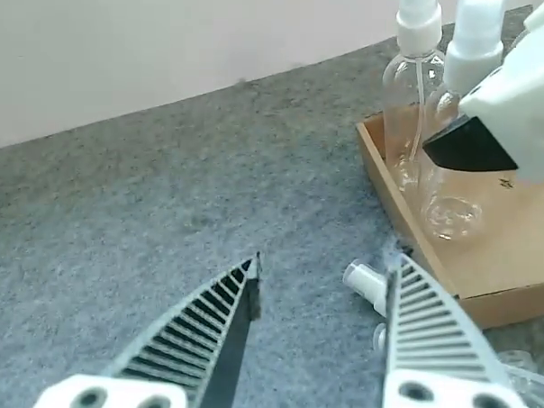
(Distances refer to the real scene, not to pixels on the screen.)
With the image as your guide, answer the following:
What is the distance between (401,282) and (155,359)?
65mm

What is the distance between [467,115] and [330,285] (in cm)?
14.2

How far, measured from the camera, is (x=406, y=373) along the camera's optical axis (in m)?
0.08

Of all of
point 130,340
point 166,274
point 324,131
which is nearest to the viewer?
point 130,340

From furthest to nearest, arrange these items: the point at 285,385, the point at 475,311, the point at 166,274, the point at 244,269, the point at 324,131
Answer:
the point at 324,131 → the point at 166,274 → the point at 285,385 → the point at 475,311 → the point at 244,269

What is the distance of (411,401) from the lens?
0.07 metres

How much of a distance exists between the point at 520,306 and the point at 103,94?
439mm

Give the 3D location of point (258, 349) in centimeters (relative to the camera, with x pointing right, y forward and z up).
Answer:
(-0.8, 23.8, -8.6)

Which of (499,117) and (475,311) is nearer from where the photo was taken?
(499,117)

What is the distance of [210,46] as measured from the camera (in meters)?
0.43

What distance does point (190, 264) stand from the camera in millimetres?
296

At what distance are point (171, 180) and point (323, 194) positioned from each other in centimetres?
14.3

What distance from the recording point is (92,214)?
0.36 metres

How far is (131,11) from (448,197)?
34.0cm

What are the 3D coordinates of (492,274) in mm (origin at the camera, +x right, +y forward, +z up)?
(126, 234, -40)

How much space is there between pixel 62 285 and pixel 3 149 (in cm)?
27.0

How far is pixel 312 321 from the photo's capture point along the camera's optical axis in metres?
0.24

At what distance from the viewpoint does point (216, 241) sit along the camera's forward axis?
0.999ft

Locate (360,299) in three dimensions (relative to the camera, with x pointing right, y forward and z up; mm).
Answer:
(53, 245, -57)

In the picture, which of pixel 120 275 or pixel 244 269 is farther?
pixel 120 275

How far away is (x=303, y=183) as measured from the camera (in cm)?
32.4

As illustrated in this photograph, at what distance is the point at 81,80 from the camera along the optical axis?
0.45 meters
